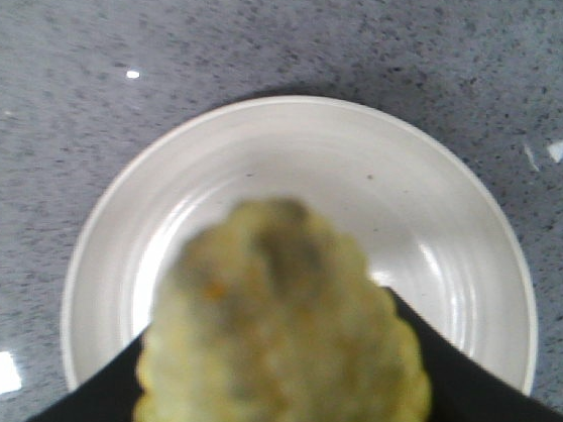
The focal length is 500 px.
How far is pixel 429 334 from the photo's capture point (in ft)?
0.309

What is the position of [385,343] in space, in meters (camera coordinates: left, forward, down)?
(-0.017, 0.082, 0.021)

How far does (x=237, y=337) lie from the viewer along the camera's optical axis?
2.82 inches

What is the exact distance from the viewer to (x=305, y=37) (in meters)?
0.229

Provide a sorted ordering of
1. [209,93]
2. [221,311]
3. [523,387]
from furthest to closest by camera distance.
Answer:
[209,93], [523,387], [221,311]

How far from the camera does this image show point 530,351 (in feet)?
0.672

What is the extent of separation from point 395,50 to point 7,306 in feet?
0.748

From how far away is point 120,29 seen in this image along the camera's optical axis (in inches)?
9.39

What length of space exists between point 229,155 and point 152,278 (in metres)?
0.067

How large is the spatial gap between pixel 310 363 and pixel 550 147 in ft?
0.649

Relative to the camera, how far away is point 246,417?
0.232 feet

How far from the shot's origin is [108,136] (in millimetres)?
241

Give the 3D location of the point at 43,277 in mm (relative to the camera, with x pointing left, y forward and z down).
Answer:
(119, 253, 33)

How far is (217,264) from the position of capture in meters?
0.074

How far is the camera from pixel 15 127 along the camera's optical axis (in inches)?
9.76

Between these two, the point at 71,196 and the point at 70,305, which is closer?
the point at 70,305

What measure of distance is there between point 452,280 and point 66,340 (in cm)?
17.4

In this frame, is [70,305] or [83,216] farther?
[83,216]

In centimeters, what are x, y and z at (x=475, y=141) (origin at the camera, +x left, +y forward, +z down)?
(-8.8, 22.7, -3.2)

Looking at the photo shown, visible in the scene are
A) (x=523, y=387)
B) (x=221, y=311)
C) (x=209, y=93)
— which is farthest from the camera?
(x=209, y=93)

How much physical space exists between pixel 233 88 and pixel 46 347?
161mm

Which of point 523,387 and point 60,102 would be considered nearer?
point 523,387

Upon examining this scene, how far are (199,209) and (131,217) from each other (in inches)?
1.18
